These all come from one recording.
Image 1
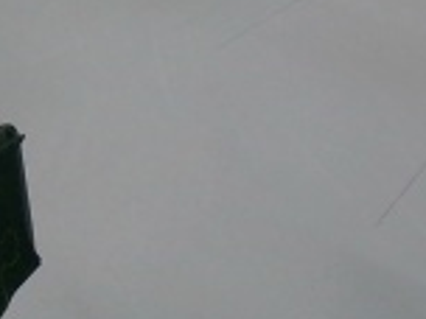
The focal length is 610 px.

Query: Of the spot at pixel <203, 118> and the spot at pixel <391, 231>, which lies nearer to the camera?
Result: spot at pixel <391, 231>
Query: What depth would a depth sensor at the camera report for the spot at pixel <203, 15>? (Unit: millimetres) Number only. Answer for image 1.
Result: 328
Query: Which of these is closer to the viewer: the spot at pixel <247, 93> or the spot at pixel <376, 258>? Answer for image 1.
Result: spot at pixel <376, 258>
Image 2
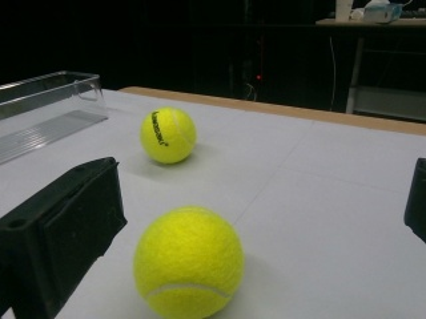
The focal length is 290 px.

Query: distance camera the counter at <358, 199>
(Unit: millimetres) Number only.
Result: 264
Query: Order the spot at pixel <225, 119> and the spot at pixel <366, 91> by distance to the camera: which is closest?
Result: spot at pixel <225, 119>
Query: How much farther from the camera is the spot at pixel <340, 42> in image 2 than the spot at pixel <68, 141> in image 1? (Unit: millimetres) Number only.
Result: 1141
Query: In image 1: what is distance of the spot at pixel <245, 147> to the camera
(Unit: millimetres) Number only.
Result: 237
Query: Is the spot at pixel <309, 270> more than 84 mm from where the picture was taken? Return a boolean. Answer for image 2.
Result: True
